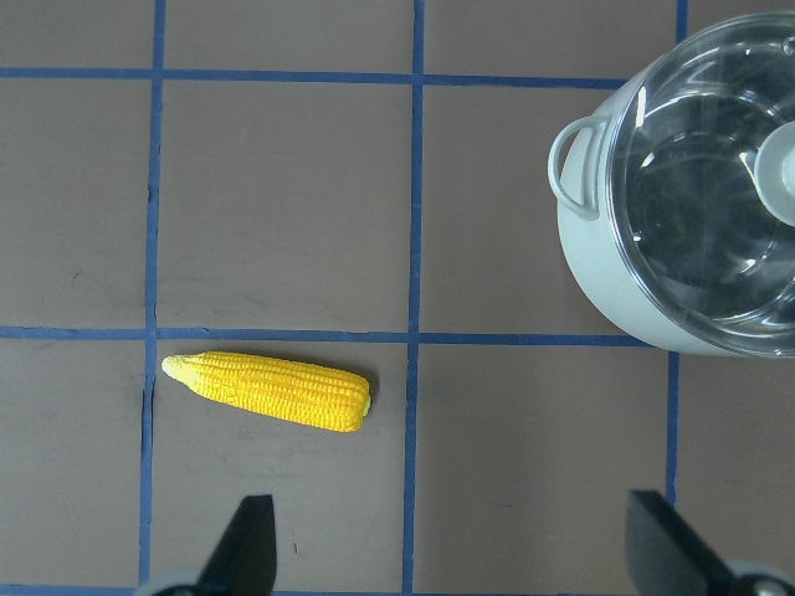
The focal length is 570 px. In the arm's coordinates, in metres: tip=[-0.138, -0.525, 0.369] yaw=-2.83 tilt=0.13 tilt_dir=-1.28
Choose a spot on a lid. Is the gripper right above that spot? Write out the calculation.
Lid: at (702, 148)
Going straight down, the gripper lands at: (414, 373)
Offset right in the picture ≈ 0.239 m
Offset up in the picture ≈ 0.191 m
Picture right, in the arm's axes = (cos(yaw), sin(yaw)) = (cos(-2.83), sin(-2.83)) = (-0.952, -0.307)
Picture up, in the arm's axes = (-sin(yaw), cos(yaw)) = (0.307, -0.952)
Move = offset right · picture right + offset up · picture up = 0.239 · (-0.952, -0.307) + 0.191 · (0.307, -0.952) = (-0.169, -0.255) m
New position = tip + move = (-0.138, -0.525) + (-0.169, -0.255) = (-0.307, -0.780) m
Length of the move = √((-0.169)² + (-0.255)²) = 0.306 m
Lined up (within 0.02 m)? 0.306 ≥ 0.02, so no
